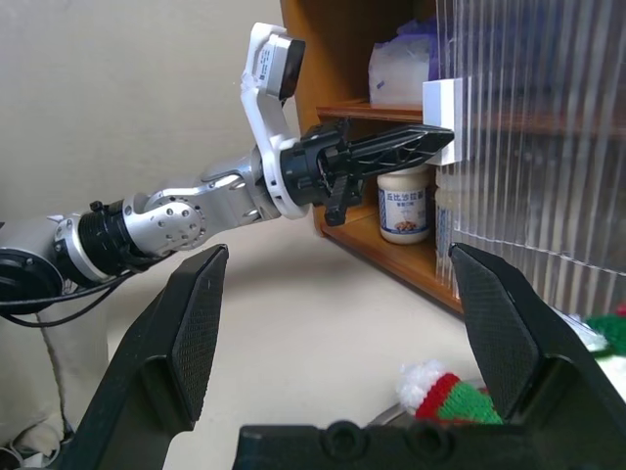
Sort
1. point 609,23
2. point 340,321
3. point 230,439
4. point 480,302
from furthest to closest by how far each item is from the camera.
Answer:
point 340,321
point 230,439
point 609,23
point 480,302

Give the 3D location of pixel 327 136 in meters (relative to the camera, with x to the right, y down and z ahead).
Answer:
(0.013, -0.066, 0.262)

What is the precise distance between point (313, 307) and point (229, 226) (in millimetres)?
120

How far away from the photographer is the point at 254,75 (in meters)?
0.260

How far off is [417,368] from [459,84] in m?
0.181

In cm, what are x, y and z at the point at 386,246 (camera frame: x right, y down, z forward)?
(8.2, 1.2, 40.8)

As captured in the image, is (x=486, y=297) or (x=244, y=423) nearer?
(x=486, y=297)

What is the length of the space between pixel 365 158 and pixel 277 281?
0.212 metres

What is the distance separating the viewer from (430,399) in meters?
0.195

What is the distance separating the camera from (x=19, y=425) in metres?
0.963

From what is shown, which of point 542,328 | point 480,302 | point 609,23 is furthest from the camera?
point 609,23

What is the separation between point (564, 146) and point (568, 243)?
5.7cm

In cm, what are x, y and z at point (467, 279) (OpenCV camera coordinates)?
(4.1, 1.2, 10.1)

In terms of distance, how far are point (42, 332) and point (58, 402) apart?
0.213m

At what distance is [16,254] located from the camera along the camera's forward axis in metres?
0.287

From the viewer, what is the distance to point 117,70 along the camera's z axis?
856mm

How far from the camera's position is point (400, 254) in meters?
0.388

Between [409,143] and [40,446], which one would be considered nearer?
[409,143]

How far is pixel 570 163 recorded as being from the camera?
20.9cm

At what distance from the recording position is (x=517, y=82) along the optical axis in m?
0.220

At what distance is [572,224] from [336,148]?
0.483 ft

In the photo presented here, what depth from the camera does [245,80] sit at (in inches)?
10.34

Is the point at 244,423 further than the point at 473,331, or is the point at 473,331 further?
the point at 244,423
